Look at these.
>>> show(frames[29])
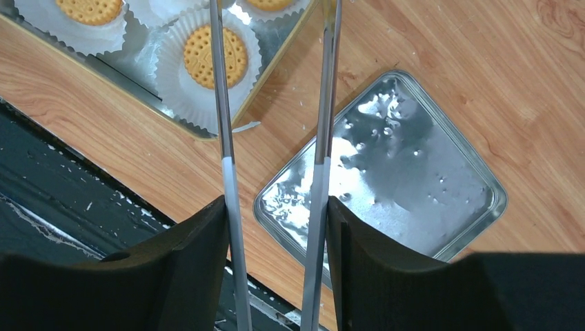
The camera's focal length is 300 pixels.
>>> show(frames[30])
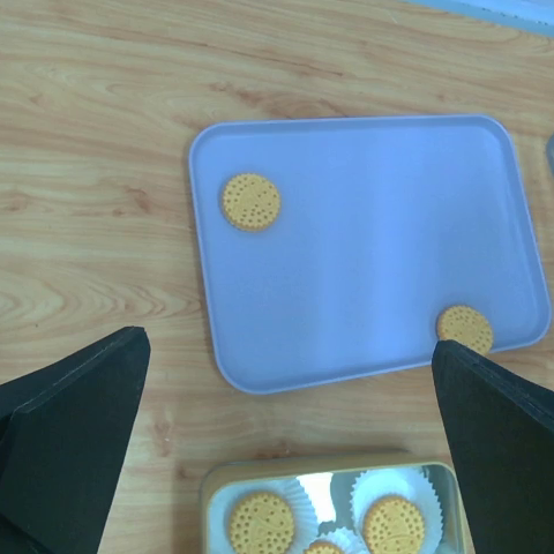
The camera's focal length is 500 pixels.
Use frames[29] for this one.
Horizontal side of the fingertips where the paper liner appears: left
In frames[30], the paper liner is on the right.
